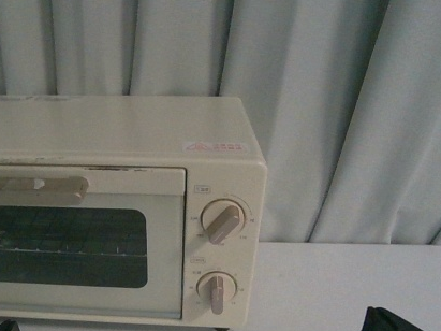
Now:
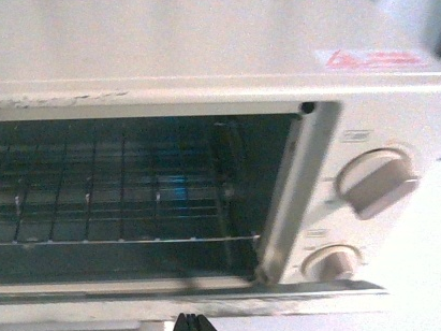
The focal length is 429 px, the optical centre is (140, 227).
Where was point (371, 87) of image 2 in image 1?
[203, 160]
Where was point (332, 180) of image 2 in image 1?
[196, 219]
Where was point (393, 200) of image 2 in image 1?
[228, 230]
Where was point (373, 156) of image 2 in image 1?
[218, 203]
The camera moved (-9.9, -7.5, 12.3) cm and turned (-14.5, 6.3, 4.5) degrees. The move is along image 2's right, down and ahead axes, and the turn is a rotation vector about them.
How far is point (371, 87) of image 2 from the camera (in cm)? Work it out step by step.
Match in image 1: (203, 160)
Lens distortion: small
Corrected for the turn = (203, 160) rotated by (14.5, -6.3, -4.5) degrees = (148, 40)
Shift in x = 148 - 371 = -223 px
Pixels from centre = 148 - 140 = 8 px
Depth = (focal length * move right - pixels from centre * move ahead) / shift = (429 * (-9.9) - 8 * 12.3) / (-223) = (-4247.1 - 98.4) / (-223) = -4345.5 / (-223) = 19.5 cm
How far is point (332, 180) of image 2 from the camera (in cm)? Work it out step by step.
Match in image 1: (196, 219)
Lens distortion: small
Corrected for the turn = (196, 219) rotated by (14.5, -6.3, -4.5) degrees = (144, 105)
Shift in x = 144 - 332 = -188 px
Pixels from centre = 144 - 140 = 4 px
Depth = (focal length * move right - pixels from centre * move ahead) / shift = (429 * (-9.9) - 4 * 12.3) / (-188) = (-4247.1 - 49.2) / (-188) = -4296.3 / (-188) = 22.9 cm
